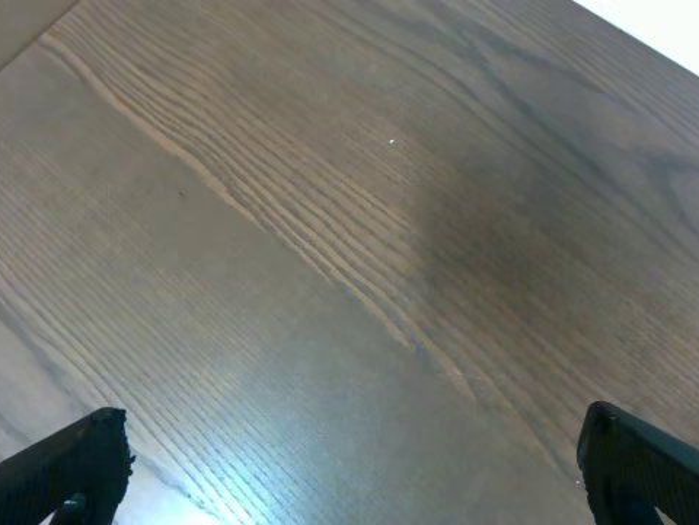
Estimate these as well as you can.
<question>Taking depth into account, what's the distance between the spot at pixel (561, 82) and the spot at pixel (363, 61)?</question>
<answer>7.1 inches.</answer>
<question>Let me know the depth of the spot at pixel (340, 171).</question>
<answer>15.9 inches.</answer>
<question>For the spot at pixel (561, 82) and the spot at pixel (309, 362), whose distance to the camera is larger?</question>
<answer>The spot at pixel (561, 82).</answer>
<question>Could you estimate how far the spot at pixel (363, 61) is from the camera?</question>
<answer>17.0 inches.</answer>
<question>Let me know the depth of the spot at pixel (552, 500).</question>
<answer>13.4 inches.</answer>
<question>Is the spot at pixel (650, 381) nearer than 30 inches to the camera or not? True or false?</question>
<answer>True.</answer>
<question>Let me know the depth of the spot at pixel (261, 242).</question>
<answer>15.2 inches.</answer>
<question>How far apart, point to point, are the spot at pixel (552, 500) and the spot at pixel (309, 362)?</question>
<answer>8.0 inches.</answer>
